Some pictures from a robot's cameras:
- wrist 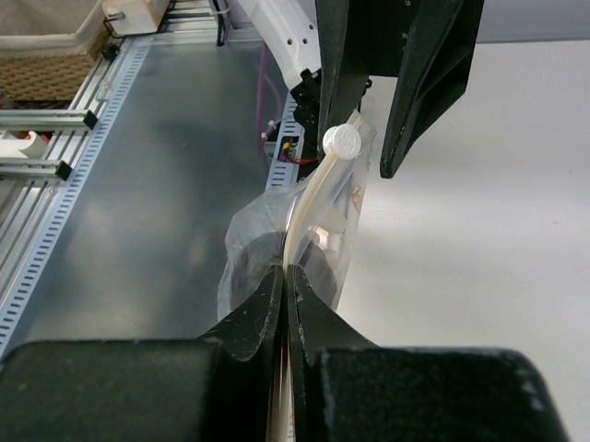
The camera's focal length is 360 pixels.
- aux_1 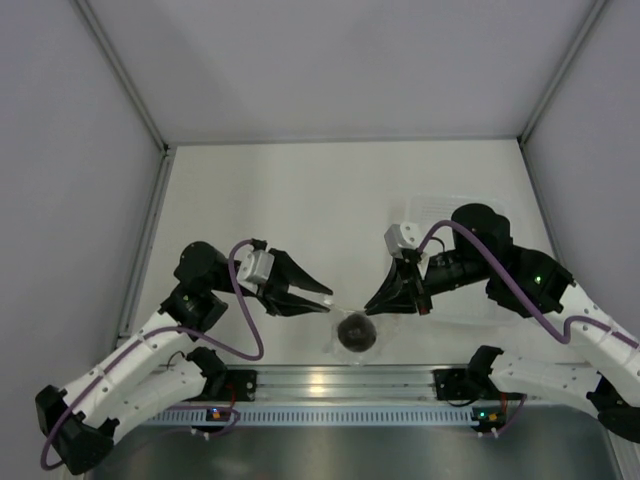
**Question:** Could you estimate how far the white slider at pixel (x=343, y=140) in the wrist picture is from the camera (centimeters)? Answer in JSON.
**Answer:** {"estimate_cm": 15.6}

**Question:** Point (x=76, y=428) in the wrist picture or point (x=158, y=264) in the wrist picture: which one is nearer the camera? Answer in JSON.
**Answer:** {"estimate": "point (x=76, y=428) in the wrist picture"}

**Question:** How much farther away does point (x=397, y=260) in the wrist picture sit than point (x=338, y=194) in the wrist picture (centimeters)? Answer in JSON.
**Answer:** {"estimate_cm": 32.3}

